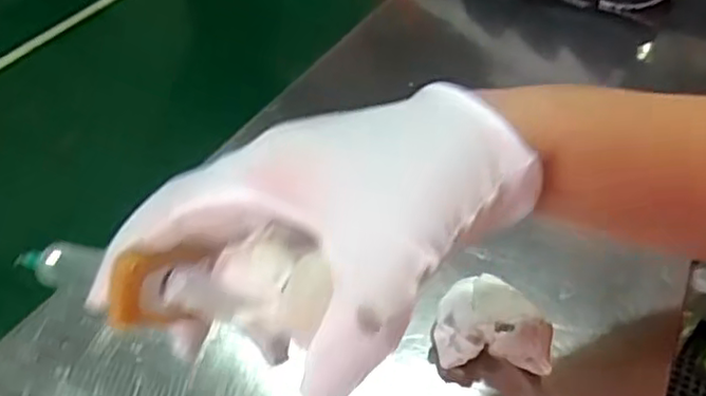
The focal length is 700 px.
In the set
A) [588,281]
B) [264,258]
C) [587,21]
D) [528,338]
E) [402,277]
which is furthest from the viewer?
[587,21]

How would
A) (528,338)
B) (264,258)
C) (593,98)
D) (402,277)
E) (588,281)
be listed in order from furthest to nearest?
(588,281), (528,338), (593,98), (264,258), (402,277)

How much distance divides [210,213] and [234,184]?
0.014 metres

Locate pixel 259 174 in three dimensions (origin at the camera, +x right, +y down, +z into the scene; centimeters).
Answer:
(-3.0, -0.7, 22.7)

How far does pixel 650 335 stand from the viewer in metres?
0.361

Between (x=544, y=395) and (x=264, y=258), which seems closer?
(x=264, y=258)

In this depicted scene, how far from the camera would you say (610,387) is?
342mm

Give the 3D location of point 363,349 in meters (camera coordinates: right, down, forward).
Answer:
(0.003, 0.042, 0.194)

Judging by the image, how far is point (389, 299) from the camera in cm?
19.5

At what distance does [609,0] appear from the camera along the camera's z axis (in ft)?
2.195

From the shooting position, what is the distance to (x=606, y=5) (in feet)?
2.211

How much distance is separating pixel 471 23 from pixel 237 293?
55.4 centimetres

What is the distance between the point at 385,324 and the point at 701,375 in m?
1.253

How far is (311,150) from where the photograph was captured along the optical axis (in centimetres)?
23.4

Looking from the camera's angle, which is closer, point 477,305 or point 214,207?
point 214,207

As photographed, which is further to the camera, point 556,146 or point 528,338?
point 528,338

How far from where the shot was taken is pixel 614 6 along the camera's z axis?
672 mm

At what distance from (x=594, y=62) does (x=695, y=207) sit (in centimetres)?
48.6

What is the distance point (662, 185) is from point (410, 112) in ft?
0.350

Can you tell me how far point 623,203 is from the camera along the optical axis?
27.1 centimetres

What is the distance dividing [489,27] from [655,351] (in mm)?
430

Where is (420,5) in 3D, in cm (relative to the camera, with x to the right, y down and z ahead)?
(6.8, -19.5, 72.2)

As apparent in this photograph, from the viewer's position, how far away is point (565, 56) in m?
0.724
